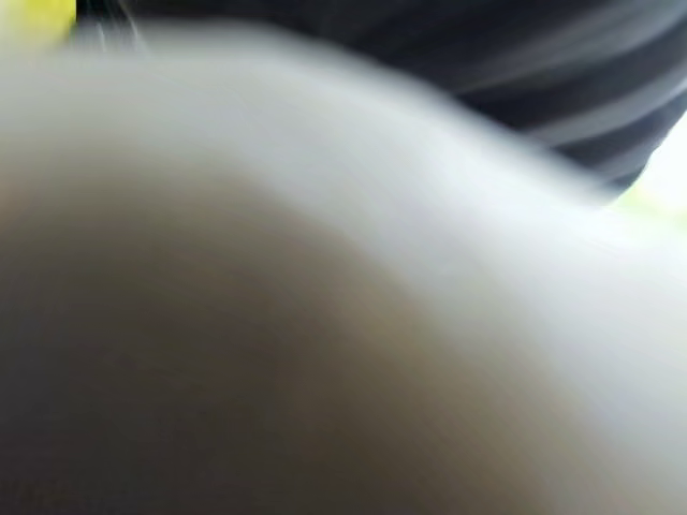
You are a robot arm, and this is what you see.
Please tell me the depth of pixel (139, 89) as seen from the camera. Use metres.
0.077
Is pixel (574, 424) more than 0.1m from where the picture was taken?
No.
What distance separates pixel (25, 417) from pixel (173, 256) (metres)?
0.034
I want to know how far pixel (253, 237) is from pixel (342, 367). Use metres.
0.032
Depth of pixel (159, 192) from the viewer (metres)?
0.067
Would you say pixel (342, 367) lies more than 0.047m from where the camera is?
Yes.
